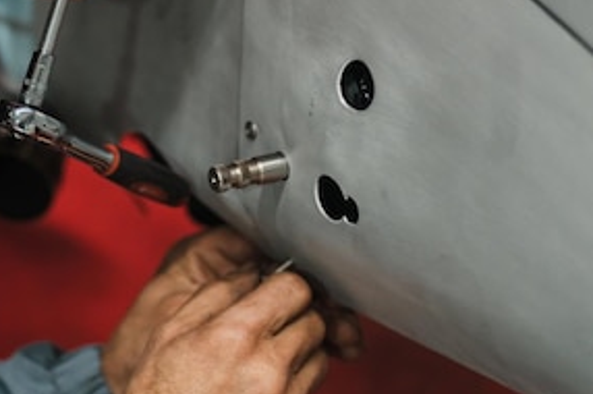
The distance from the camera to the metal bolt near (249, 173) is 1.51 m.
From the look of it, the point at (237, 330) is 1.54 m from the camera.
The point at (179, 376) appears at a camera distance of 1.53 m.
The point at (479, 71) sits 1.35 m from the camera.
The depth at the point at (173, 81) is 1.63 m.
